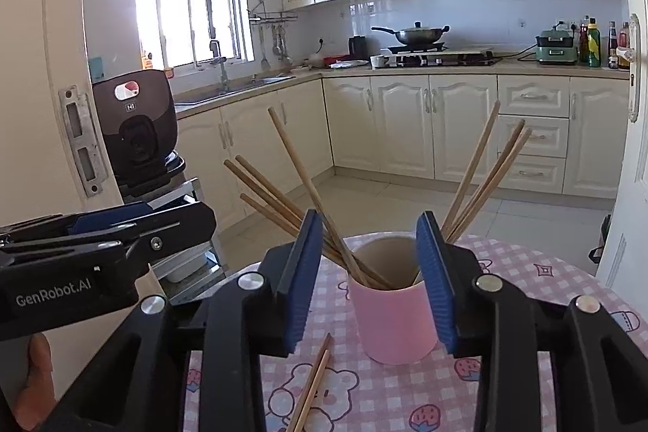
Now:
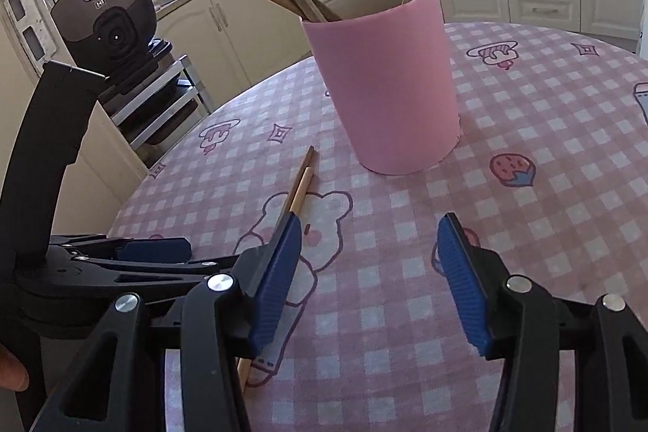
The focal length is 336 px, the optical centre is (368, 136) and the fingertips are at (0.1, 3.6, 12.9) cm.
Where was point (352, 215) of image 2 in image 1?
[358, 388]
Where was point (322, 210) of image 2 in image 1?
[337, 382]
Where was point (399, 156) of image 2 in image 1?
[394, 355]
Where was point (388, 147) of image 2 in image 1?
[385, 343]
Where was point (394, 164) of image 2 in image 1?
[389, 356]
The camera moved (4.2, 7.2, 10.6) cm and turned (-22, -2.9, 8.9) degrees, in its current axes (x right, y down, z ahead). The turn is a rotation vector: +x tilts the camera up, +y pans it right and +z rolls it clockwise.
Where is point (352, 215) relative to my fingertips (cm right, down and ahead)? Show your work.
Match in image 1: (358, 388)
Lens distortion: too large to triangulate
Estimated depth: about 20.1 cm
Right of the camera: about -1.0 cm
Down from the camera: about 4.9 cm
From the fingertips = (right, down, depth) - fingertips = (-1.0, 4.9, 20.1) - (0.1, 3.6, 12.9) = (-1.1, 1.3, 7.2) cm
Between the fingers? no
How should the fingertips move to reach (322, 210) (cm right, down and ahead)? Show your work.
Match in image 1: (337, 382)
Lens distortion: large, but it has little effect on this depth
Corrected for the turn = (337, 382) rotated by (22, 2.9, -8.9) degrees = (381, 222)
Disparity in x = 381 - 322 = 59 px
Pixels from centre = 381 - 368 = 13 px
Depth = (focal length * move right - pixels from centre * move ahead) / disparity = (336 * 4.2 - 13 * 10.6) / 59 = (1411.2 - 137.8) / 59 = 1273.4 / 59 = 21.6 cm
Right of the camera: about -3.0 cm
Down from the camera: about 4.9 cm
From the fingertips = (right, down, depth) - fingertips = (-3.0, 4.9, 21.6) - (0.1, 3.6, 12.9) = (-3.1, 1.3, 8.7) cm
Between the fingers? no
